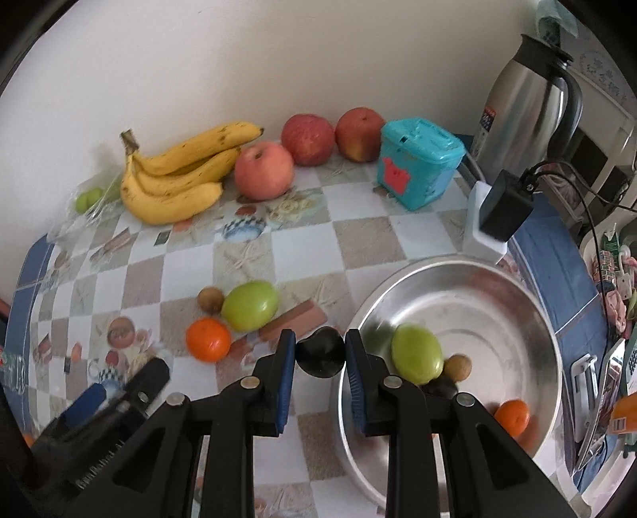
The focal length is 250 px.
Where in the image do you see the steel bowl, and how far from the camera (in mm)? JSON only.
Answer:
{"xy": [518, 303], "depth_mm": 183}

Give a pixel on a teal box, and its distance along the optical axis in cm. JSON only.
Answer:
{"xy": [420, 161], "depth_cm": 20.6}

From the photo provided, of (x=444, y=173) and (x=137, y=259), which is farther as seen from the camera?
(x=137, y=259)

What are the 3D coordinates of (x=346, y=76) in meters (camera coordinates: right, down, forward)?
(0.044, -0.294, 0.274)

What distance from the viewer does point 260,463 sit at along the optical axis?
0.498 ft

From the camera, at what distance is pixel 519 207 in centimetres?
16.3

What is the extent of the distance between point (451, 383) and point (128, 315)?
0.329 meters

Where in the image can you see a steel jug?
(526, 96)

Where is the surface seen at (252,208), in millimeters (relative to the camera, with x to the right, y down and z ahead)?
(-78, -79, 278)

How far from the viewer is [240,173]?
24.9 cm

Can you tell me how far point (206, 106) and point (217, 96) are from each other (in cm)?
2.3

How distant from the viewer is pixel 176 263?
0.243m

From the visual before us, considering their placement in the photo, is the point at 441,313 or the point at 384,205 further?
the point at 384,205

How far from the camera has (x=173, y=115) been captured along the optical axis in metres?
0.267

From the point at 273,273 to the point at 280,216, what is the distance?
0.072m

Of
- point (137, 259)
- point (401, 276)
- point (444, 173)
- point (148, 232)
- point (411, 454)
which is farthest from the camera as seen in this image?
point (148, 232)

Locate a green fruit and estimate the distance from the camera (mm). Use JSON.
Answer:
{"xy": [417, 353], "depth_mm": 162}

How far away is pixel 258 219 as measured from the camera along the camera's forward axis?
0.267 metres

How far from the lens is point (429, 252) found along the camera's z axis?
0.788ft

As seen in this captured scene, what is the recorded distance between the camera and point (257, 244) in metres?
0.251

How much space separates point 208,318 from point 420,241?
223 millimetres

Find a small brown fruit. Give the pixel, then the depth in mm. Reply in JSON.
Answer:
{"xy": [458, 367], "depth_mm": 164}

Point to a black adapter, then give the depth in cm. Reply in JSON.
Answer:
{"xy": [504, 209], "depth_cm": 17.7}
